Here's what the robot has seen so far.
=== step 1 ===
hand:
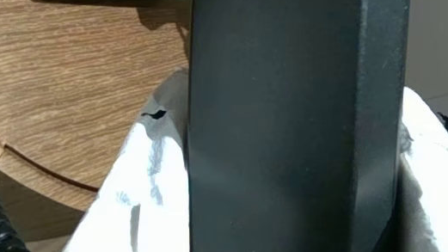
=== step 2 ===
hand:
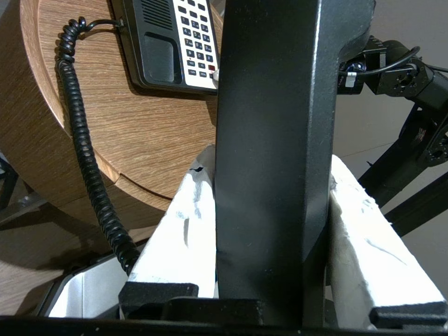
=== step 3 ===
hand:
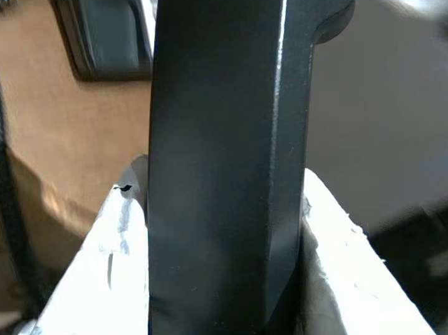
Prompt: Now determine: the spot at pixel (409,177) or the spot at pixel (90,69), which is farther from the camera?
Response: spot at pixel (409,177)

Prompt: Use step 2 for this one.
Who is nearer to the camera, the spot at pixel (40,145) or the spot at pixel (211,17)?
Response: spot at pixel (40,145)

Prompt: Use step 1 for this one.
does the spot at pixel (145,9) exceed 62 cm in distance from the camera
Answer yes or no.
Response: no

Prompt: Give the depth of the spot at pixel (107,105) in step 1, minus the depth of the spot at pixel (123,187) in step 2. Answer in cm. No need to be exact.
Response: 9

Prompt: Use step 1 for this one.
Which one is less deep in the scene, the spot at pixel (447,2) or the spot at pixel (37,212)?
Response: spot at pixel (37,212)

